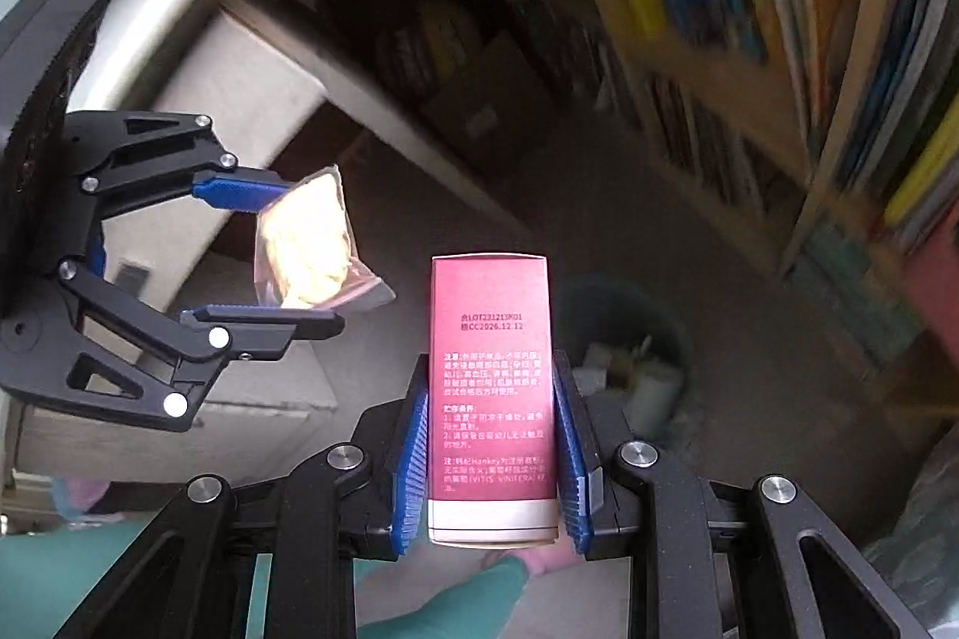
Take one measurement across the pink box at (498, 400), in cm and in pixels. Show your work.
Physical size ≈ 2.7 cm
Edge pixels: (430, 400), (552, 400)
Size in pixels = 552 - 430 = 122 px
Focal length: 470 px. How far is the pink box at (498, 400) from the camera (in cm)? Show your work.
Depth = focal length * physical size / size in pixels = 470 * 2.7 / 122 = 10.4 cm
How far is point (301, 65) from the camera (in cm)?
34.4
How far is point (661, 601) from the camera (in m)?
0.046
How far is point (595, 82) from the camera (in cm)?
76.9
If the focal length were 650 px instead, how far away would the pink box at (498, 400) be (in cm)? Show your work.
Depth = focal length * physical size / size in pixels = 650 * 2.7 / 122 = 14.4 cm
